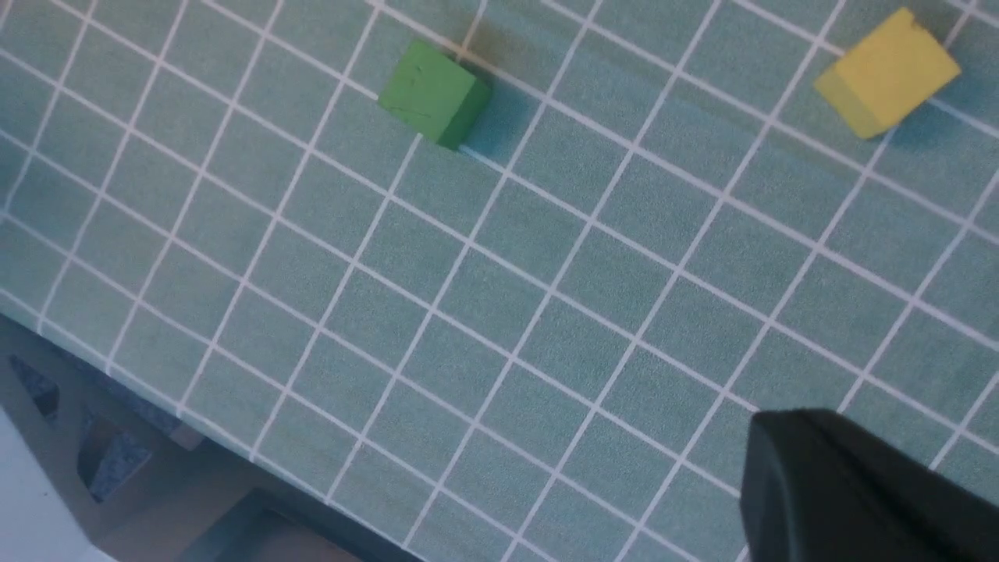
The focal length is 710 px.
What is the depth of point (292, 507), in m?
0.40
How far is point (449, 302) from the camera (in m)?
0.37
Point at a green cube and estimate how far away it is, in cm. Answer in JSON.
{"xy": [435, 96], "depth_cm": 32.5}
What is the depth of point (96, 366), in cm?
41.6
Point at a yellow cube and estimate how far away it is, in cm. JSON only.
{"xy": [893, 71], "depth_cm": 29.0}
